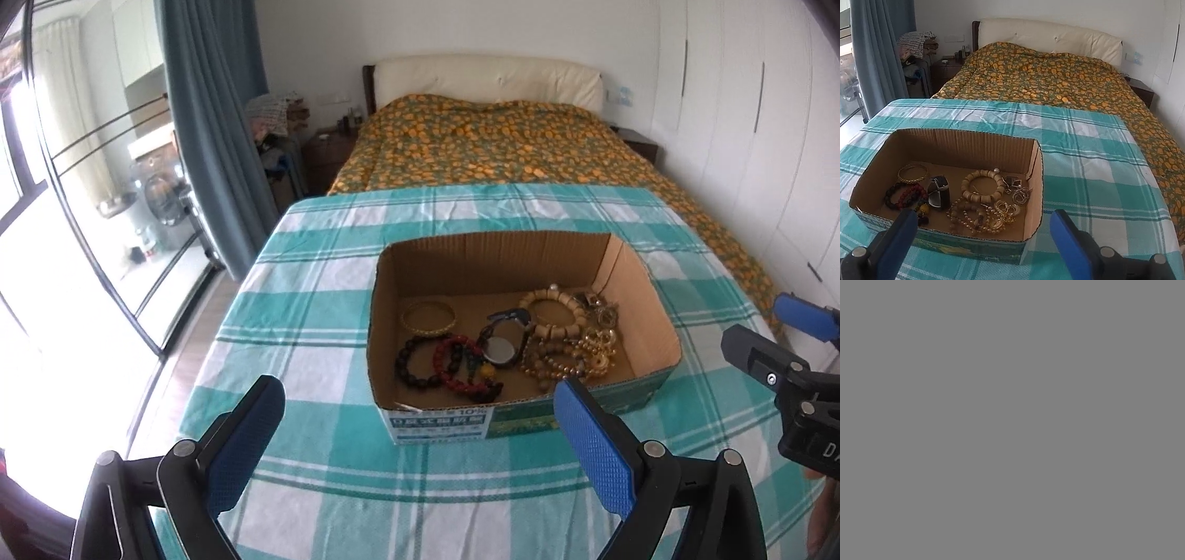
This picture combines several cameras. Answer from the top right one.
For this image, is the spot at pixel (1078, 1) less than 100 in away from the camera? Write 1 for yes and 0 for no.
1

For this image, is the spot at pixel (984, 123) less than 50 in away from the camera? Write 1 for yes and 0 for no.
1

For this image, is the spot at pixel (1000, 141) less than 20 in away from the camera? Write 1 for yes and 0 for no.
1

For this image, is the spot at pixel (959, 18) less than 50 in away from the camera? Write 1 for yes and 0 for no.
0

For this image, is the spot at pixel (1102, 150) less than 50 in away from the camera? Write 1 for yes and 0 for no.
1

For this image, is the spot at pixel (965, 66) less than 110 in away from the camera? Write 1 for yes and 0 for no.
1

